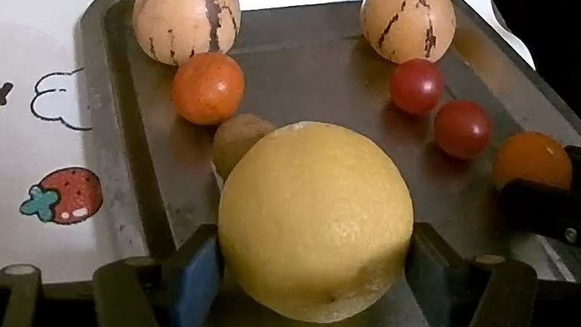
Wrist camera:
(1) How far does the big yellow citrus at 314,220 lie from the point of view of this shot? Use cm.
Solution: 12.6cm
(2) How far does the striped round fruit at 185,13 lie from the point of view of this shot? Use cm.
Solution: 21.8cm
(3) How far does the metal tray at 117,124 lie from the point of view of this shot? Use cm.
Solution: 19.9cm
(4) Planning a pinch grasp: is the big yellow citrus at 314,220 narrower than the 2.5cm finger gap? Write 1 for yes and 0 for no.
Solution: 0
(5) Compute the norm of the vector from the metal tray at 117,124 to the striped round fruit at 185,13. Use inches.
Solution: 2.1in
